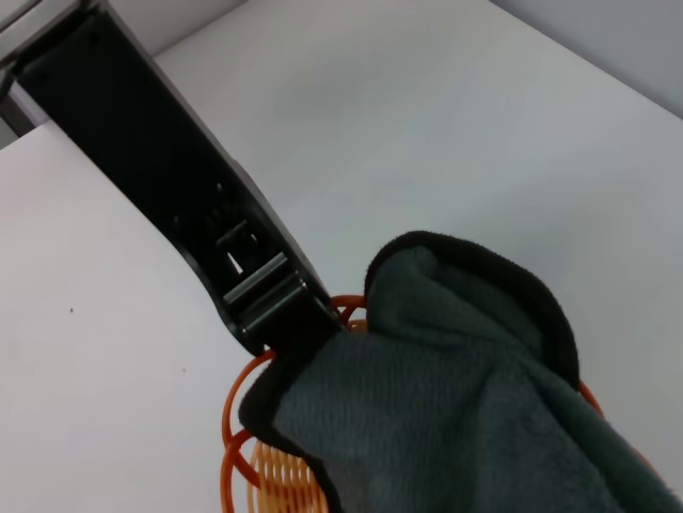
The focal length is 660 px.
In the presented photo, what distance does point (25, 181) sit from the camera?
37.7 cm

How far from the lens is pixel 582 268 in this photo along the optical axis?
0.308m

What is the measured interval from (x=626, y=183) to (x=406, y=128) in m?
0.116

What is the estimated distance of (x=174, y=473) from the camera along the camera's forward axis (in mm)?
284

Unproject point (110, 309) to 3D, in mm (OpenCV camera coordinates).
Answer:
(-105, 29, 328)

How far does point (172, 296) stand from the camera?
12.80 inches

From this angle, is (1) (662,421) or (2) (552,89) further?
(2) (552,89)

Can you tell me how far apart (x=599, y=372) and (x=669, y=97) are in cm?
17.3

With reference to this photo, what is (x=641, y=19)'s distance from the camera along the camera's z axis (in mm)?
351

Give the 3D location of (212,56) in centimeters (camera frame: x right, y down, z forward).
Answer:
(-7.1, -12.5, 42.7)

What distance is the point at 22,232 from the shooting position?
0.363m

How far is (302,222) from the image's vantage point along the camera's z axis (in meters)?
0.352

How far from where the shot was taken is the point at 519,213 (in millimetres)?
327

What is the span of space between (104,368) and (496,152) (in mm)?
223

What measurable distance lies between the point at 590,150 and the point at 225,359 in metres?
0.207

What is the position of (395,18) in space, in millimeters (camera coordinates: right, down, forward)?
(44, -143, 412)

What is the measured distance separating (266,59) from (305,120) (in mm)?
61

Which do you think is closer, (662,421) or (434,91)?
(662,421)

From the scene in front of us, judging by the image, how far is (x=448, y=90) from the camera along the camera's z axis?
1.226 feet

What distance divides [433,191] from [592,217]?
0.252ft
